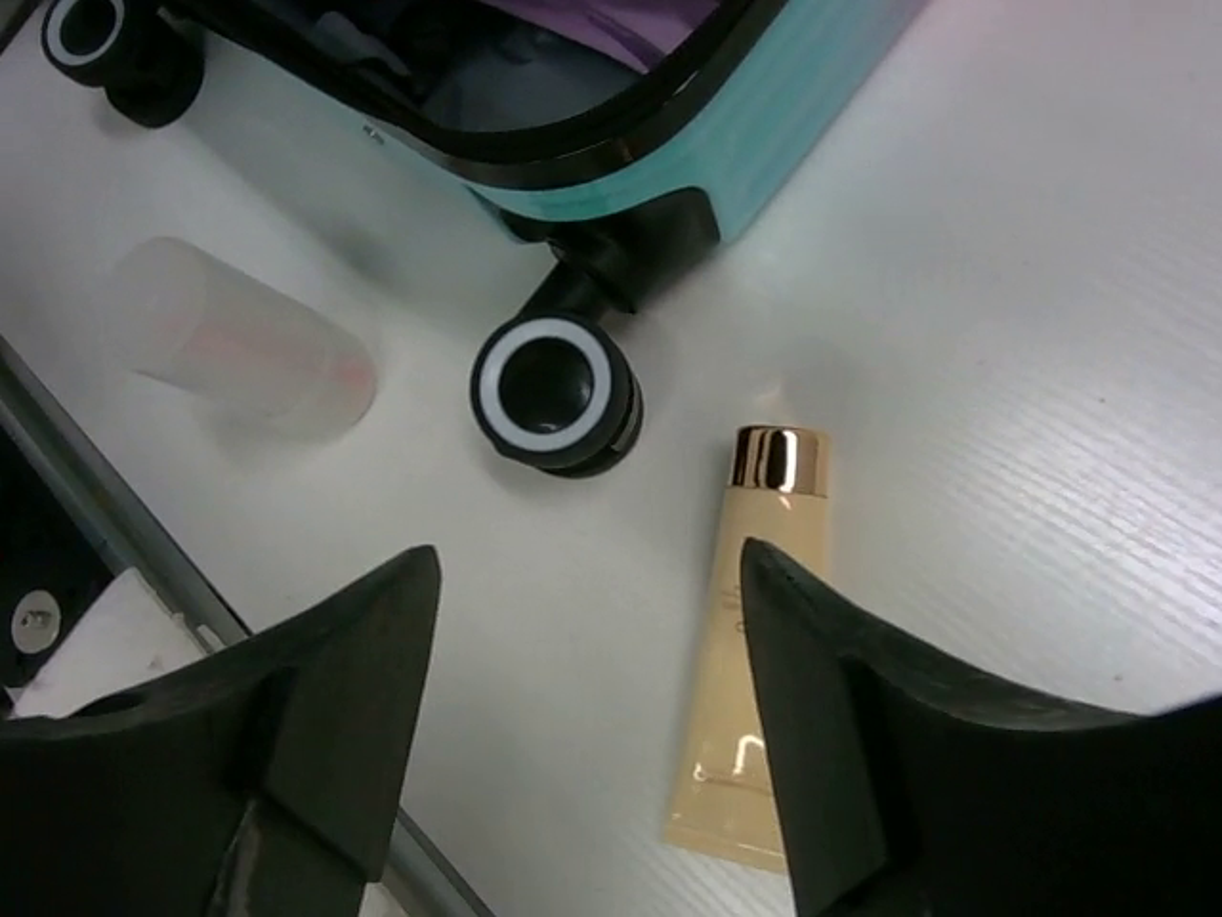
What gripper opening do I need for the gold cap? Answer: Approx. 2.0 cm
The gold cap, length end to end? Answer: Approx. 3.0 cm
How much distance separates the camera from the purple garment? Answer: Approx. 29.4 cm
